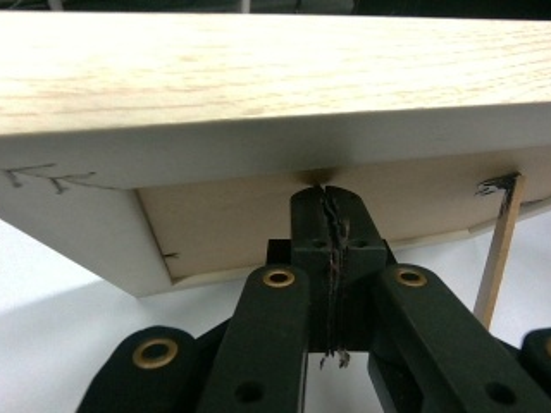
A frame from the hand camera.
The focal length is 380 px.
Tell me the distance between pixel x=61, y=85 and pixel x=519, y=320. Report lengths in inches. around 11.3in
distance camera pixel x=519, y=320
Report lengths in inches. around 9.7in
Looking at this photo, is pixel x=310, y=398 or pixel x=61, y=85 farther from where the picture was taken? pixel x=310, y=398
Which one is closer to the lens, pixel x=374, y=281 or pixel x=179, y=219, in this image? pixel x=374, y=281
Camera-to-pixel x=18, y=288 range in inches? around 8.8in
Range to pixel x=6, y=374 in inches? around 7.7in
